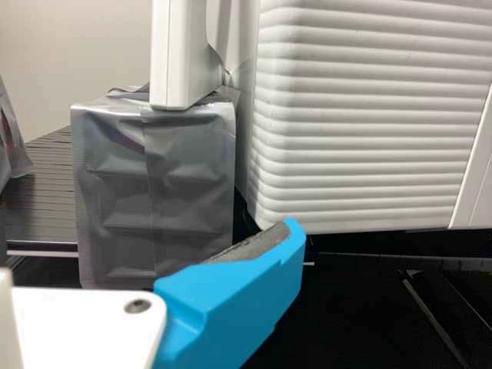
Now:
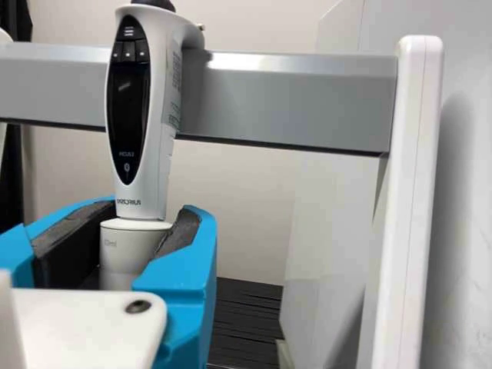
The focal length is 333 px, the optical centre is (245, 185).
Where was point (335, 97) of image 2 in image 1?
out of view
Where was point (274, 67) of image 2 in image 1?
out of view
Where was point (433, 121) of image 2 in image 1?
out of view
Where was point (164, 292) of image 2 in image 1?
on the gripper
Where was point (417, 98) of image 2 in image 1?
out of view
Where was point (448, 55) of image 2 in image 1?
out of view
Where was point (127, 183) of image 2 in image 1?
out of view
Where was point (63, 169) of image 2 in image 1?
out of view
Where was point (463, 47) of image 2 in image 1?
out of view
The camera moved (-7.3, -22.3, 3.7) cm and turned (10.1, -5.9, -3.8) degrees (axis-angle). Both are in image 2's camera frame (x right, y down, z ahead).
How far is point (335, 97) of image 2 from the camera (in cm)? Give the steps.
Same point in image 1: out of view, so can't triangulate
Estimated depth ≈ 17.8 cm
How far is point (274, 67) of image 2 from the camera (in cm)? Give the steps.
Same point in image 1: out of view, so can't triangulate
Estimated depth ≈ 18.5 cm
